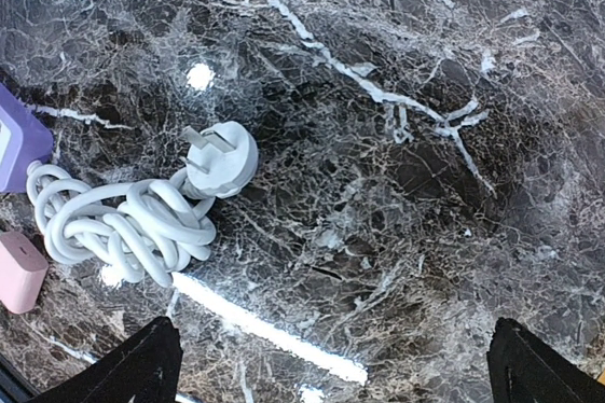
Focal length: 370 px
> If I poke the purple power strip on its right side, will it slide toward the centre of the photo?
no
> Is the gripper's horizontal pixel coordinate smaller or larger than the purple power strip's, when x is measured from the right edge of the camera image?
smaller
